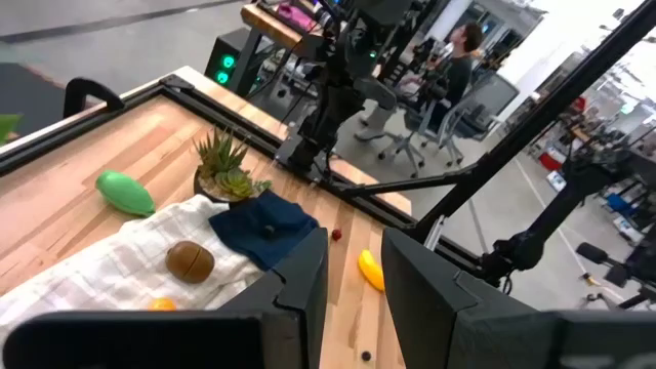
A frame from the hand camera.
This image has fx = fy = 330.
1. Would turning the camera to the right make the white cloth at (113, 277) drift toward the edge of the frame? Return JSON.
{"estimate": "yes"}
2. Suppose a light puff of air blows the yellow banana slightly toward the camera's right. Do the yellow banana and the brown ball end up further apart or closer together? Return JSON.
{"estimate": "further apart"}
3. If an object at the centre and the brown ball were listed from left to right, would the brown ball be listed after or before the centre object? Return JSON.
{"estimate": "before"}
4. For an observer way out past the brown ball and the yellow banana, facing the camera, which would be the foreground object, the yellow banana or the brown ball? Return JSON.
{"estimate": "the yellow banana"}
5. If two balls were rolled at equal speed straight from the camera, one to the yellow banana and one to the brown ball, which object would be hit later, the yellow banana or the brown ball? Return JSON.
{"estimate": "the yellow banana"}
